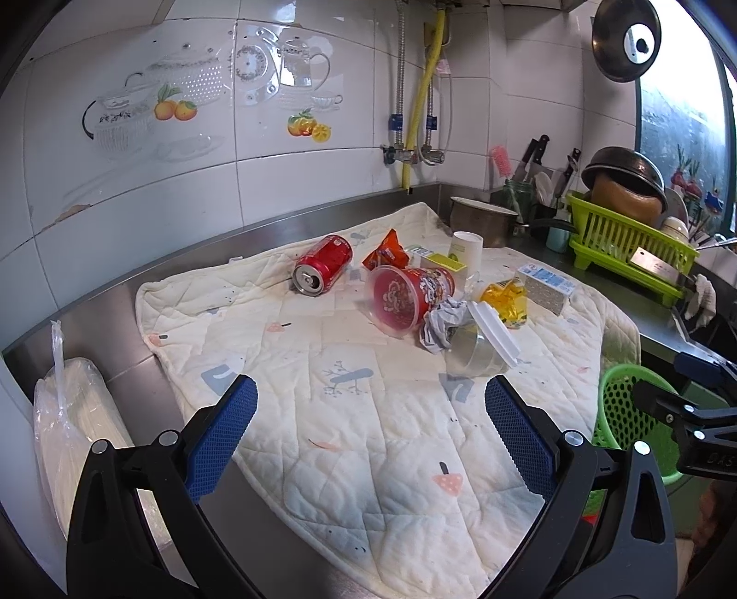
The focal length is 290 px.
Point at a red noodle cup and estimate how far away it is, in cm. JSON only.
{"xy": [400, 298], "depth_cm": 37.1}
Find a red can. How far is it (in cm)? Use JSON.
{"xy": [318, 269], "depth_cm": 41.2}
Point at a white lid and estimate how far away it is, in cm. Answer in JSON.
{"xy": [487, 319], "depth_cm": 28.5}
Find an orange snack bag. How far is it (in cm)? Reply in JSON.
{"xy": [390, 252], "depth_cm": 43.9}
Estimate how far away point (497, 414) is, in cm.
9.7
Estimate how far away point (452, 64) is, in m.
0.605
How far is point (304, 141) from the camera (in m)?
0.437
